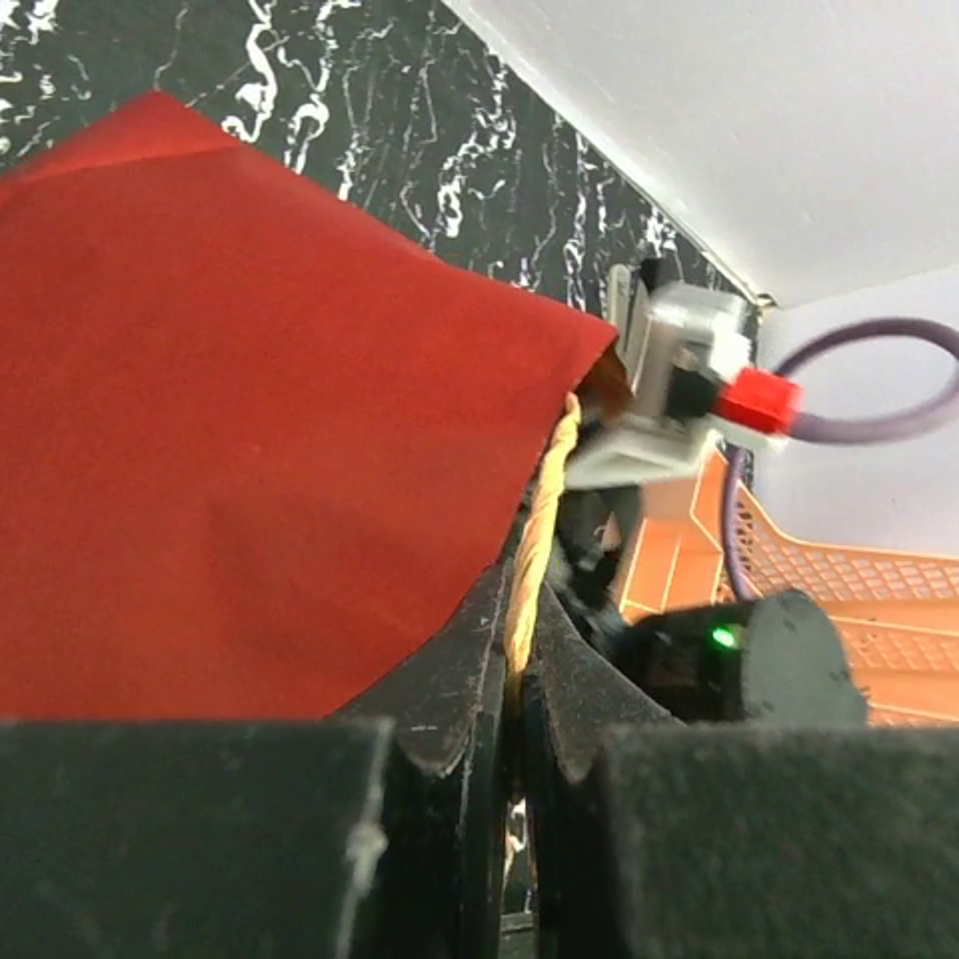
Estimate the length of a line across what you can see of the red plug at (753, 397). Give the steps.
True span ≈ 2.1 cm
Edge pixels: (721, 387), (795, 412)
Span in pixels = √((795 - 721)² + (412 - 387)²) = 78 px
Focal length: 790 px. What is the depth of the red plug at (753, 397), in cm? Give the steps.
Depth = focal length × true span / span in pixels = 790 × 2.1 / 78 = 21.3 cm
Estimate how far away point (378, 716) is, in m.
0.08
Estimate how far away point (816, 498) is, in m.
0.97
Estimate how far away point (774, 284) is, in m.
1.04
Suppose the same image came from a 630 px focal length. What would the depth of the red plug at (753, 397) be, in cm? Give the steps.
Depth = focal length × true span / span in pixels = 630 × 2.1 / 78 = 17.0 cm
